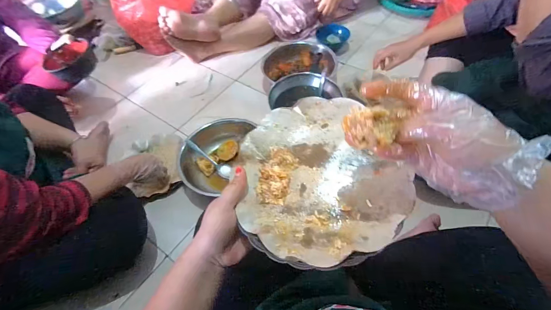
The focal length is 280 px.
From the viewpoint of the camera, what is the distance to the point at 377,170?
0.361 m

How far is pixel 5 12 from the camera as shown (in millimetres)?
885

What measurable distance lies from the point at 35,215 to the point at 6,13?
0.782m

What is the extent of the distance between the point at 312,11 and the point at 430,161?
106.2cm

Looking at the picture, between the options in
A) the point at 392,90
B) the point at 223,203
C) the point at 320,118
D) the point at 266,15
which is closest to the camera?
the point at 392,90

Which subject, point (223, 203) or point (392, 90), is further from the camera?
point (223, 203)

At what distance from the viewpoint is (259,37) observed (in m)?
1.144

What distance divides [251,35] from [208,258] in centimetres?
99.1

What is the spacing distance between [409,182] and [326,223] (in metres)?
0.109

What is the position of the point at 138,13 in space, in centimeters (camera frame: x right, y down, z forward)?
(-53.5, -55.4, 111.4)

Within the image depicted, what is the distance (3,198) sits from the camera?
46.2cm

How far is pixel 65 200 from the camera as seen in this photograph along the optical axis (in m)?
0.561

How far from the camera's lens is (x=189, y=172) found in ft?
2.686

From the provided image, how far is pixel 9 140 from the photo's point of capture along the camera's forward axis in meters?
0.556

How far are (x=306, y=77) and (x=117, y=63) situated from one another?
3.929 feet

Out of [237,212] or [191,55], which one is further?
[191,55]

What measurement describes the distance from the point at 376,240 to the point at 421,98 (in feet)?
0.506

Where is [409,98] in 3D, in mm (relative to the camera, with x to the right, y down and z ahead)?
(132, -55, 279)

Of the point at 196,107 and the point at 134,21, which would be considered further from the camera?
the point at 134,21

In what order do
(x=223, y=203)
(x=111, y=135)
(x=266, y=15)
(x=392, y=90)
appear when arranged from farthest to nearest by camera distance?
(x=266, y=15), (x=111, y=135), (x=223, y=203), (x=392, y=90)

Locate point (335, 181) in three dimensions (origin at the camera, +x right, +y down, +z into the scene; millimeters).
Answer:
(78, 35, 366)

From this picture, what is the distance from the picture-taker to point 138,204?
0.688m

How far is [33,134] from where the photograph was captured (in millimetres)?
627
